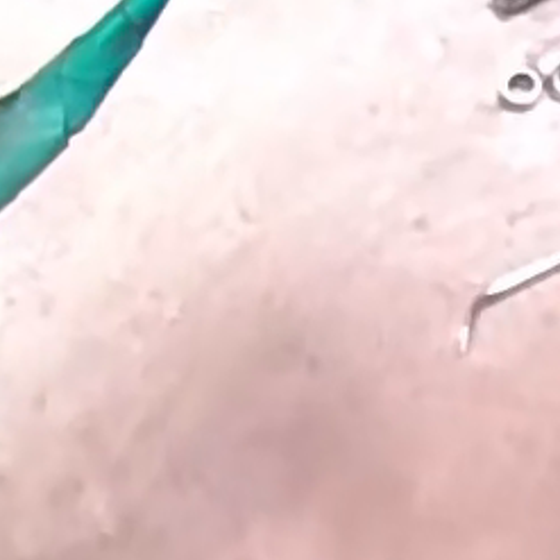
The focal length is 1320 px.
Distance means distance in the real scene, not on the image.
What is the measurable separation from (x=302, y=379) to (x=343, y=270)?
0.058 m

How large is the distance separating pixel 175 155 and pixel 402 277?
0.122 metres

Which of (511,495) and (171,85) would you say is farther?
(171,85)

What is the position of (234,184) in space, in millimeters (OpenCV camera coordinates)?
(-21, -45, 621)

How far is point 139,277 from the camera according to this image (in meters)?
0.602

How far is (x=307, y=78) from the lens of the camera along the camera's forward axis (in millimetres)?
652

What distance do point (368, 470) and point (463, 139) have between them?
0.172 metres

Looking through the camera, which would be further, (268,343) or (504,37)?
(504,37)

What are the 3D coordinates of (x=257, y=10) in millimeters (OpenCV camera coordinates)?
(-11, -136, 665)

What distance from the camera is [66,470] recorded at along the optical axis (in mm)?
566

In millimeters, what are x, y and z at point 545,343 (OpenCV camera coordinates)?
(118, 28, 595)

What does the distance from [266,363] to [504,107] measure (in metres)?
0.176

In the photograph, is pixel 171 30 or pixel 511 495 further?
pixel 171 30

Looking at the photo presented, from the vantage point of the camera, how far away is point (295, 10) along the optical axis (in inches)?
26.25

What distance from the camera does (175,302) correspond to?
1.958 ft

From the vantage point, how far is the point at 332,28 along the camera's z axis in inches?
26.12

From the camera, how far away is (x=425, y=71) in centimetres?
65.6

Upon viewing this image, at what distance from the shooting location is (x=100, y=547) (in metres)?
0.555

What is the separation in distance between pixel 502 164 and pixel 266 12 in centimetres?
14.1

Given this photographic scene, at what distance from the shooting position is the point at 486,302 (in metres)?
0.603

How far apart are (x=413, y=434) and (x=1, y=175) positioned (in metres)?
0.349
